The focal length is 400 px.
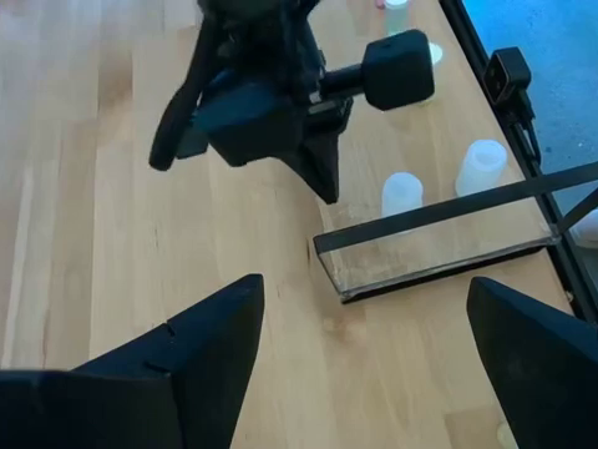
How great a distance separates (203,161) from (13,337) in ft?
0.898

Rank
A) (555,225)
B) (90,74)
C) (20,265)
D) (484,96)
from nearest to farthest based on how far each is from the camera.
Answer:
(555,225), (484,96), (20,265), (90,74)

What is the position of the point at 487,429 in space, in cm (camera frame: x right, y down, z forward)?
(16.3, 17.7, 33.2)

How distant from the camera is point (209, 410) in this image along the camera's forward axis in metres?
0.075

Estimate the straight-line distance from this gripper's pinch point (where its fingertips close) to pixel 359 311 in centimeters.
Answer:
29.3

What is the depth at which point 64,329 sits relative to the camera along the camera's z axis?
0.437 m

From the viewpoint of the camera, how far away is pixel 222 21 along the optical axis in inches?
8.76

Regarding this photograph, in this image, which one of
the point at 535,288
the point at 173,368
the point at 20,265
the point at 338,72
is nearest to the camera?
the point at 173,368

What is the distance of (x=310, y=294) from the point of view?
40.5 cm

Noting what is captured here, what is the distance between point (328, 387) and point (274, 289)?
10.8cm

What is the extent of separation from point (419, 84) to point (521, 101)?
9.49 inches

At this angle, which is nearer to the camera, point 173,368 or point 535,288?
point 173,368

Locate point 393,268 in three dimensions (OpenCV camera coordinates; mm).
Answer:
(85, 40, 356)

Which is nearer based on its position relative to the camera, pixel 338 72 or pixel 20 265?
pixel 338 72

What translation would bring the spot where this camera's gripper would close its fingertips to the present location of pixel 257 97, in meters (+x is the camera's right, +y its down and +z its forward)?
(-0.040, -0.085, 0.100)

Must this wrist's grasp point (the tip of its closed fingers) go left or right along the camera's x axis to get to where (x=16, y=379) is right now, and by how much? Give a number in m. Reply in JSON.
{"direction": "left", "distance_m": 0.043}

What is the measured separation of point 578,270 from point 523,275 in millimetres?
50

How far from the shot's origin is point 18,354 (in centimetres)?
43.5

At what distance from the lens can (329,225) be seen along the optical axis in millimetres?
385

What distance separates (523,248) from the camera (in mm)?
348

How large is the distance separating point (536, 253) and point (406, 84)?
0.840 feet

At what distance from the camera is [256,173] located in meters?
0.471

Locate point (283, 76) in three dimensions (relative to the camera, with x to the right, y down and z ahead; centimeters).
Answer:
(-0.8, -7.5, 20.8)

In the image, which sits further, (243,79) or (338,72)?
(338,72)

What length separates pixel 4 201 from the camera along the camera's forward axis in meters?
0.516

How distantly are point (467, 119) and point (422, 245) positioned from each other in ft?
0.478

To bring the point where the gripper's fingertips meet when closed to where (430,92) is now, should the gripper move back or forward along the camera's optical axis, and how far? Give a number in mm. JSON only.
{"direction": "forward", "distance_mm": 124}
